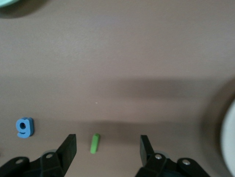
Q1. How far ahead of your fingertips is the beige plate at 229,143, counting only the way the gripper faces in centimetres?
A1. 3.0

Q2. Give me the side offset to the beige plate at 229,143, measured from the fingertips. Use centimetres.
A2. right: 16.6

